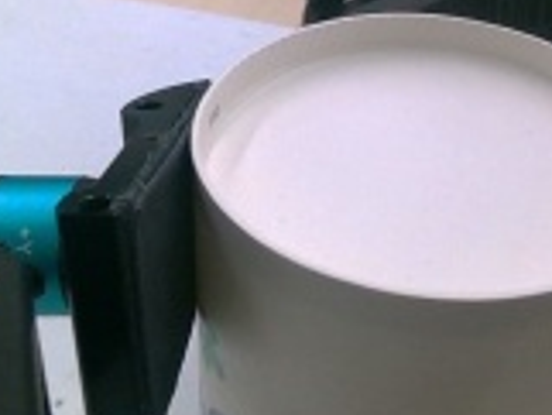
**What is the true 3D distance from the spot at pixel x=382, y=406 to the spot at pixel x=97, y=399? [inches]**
1.2

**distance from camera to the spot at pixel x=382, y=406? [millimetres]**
80

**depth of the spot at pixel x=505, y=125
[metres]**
0.095

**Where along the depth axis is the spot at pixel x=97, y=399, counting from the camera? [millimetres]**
86

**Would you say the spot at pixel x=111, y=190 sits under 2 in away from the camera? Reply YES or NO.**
NO.

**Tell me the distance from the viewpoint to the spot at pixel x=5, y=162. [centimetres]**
37.1

